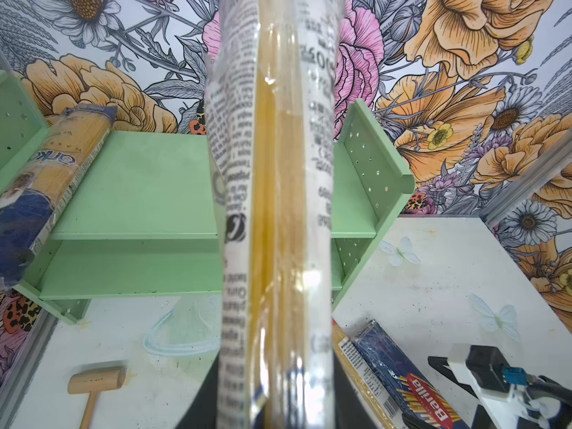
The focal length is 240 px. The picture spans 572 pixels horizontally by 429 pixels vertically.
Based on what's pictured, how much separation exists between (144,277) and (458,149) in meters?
0.749

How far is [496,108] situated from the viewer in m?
0.547

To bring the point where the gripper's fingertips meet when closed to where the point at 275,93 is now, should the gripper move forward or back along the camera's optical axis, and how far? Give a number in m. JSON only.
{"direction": "back", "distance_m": 0.020}

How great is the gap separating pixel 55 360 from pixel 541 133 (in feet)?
3.704

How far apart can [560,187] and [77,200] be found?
1.048 metres

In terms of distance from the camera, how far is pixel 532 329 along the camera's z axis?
23.14 inches

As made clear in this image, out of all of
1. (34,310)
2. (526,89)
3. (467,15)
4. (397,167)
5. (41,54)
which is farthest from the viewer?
(526,89)

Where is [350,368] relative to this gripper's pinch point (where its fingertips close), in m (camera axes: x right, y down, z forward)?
(0.119, 0.208, 0.349)

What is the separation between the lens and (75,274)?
0.378m

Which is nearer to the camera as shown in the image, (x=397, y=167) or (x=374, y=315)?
(x=397, y=167)

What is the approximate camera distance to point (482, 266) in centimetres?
68.3

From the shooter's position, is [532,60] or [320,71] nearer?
[320,71]

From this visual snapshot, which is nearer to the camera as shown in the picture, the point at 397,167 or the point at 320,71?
the point at 320,71

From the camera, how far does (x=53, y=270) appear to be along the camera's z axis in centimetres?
37.7

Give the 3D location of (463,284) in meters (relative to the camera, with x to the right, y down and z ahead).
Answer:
(0.448, 0.164, 0.638)

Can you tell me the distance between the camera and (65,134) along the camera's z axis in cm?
30.4

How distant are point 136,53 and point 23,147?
0.216 metres

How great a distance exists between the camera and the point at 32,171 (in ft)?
0.860

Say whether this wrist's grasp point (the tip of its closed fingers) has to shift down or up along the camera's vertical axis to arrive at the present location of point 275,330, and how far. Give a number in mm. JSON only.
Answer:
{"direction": "up", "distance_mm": 24}

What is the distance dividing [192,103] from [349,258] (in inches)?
15.77

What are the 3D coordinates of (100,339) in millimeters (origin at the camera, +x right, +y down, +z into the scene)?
(-344, 215, 438)

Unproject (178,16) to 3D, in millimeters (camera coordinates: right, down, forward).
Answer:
(-168, -288, 359)

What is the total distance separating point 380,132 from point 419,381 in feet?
1.339

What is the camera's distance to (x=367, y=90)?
481 mm

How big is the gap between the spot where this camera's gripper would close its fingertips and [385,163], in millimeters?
284

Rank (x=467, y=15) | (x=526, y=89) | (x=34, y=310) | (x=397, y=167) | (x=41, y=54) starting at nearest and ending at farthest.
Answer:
(x=397, y=167) < (x=41, y=54) < (x=467, y=15) < (x=34, y=310) < (x=526, y=89)

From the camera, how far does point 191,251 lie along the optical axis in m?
0.436
